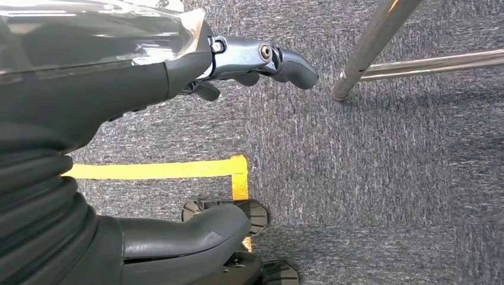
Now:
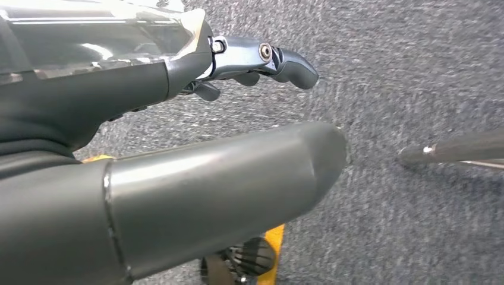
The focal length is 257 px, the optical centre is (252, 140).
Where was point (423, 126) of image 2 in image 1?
[350, 62]
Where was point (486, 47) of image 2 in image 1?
out of view
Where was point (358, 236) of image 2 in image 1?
[315, 177]
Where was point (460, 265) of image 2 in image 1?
[409, 179]
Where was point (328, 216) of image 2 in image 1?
[285, 166]
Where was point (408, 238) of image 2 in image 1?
[359, 167]
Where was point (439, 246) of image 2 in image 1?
[388, 167]
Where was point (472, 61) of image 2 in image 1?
out of view
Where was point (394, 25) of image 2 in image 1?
out of view
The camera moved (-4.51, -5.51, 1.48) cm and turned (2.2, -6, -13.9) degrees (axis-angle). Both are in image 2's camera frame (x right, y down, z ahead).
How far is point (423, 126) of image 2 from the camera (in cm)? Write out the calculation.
In image 1: (350, 62)
Lens distortion: small
Without the rotation = (350, 62) rotated by (-2.2, 6, 13.9) degrees = (397, 99)
Disparity in y = 99 - 126 = -27 px
Pixels from centre = 99 - 140 = -41 px
Depth = (focal length · move down - pixels from centre · move ahead) / disparity = (257 · (-5.51) - (-41) · 1.48) / (-27) = (-1416.07 - (-60.68)) / (-27) = -1355.39 / (-27) = 50.2 cm
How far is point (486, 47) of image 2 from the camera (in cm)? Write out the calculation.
In image 1: out of view, so can't triangulate
Depth ≈ 50.2 cm
